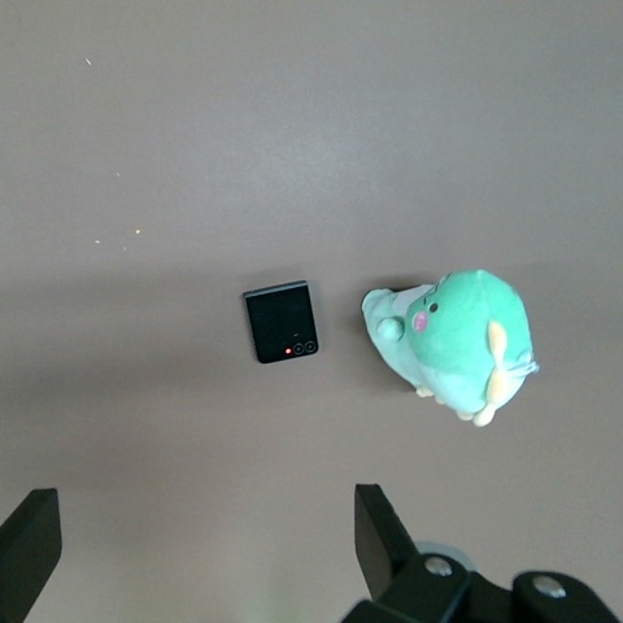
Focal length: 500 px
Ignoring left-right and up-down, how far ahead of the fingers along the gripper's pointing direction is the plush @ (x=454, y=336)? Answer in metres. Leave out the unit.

0.232

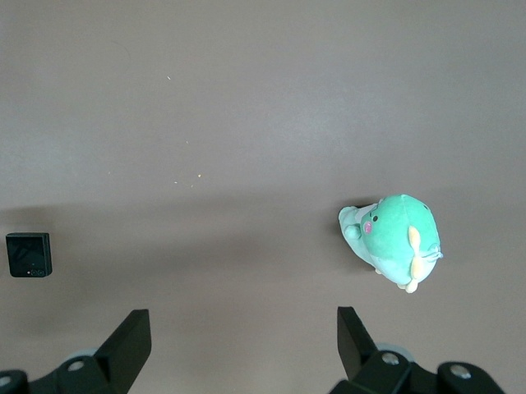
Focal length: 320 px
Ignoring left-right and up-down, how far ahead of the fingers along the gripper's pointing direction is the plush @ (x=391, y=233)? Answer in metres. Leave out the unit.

0.231

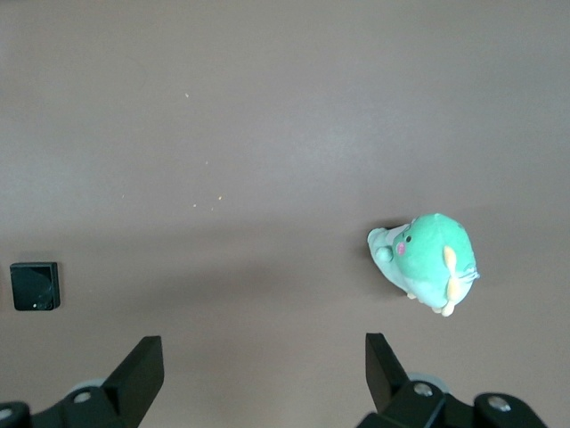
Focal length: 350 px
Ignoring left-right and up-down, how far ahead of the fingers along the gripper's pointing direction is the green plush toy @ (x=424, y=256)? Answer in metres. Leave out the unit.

0.250

